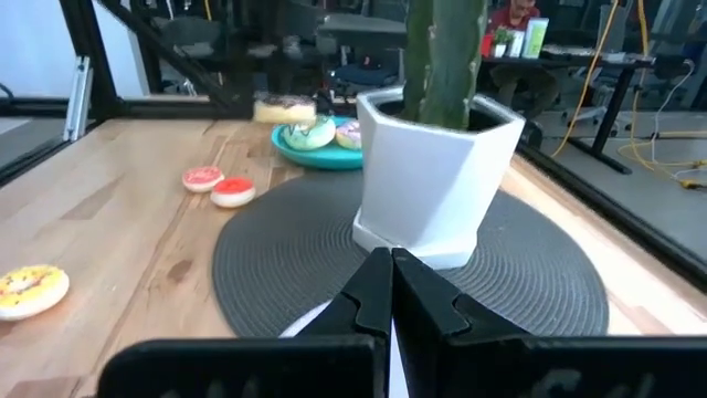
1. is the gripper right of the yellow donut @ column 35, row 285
yes
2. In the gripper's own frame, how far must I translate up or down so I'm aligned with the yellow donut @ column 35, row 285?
down: 4.0 in
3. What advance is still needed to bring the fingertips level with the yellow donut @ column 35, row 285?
around 5.4 in
